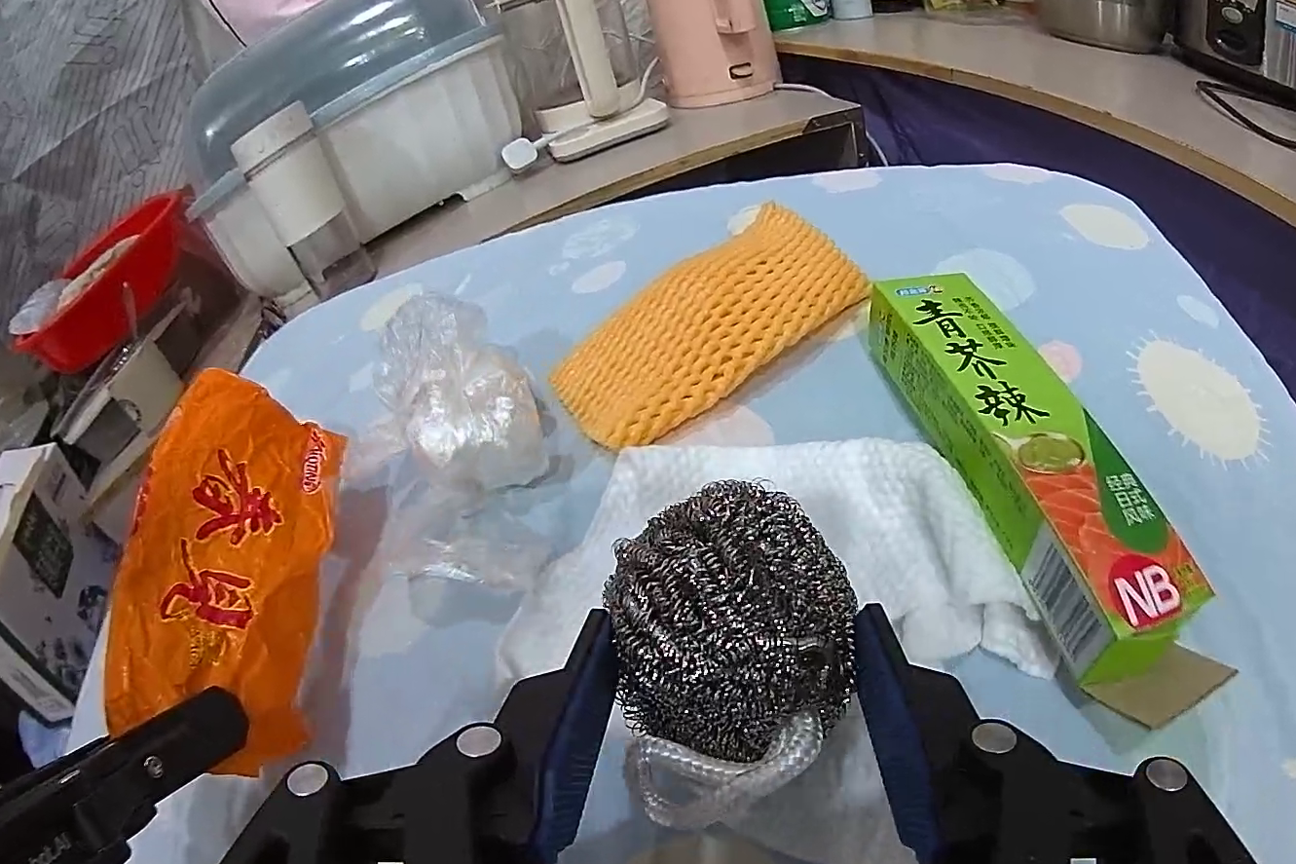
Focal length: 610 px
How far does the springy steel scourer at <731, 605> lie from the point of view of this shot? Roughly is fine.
10 cm

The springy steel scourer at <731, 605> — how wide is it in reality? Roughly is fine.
4 cm

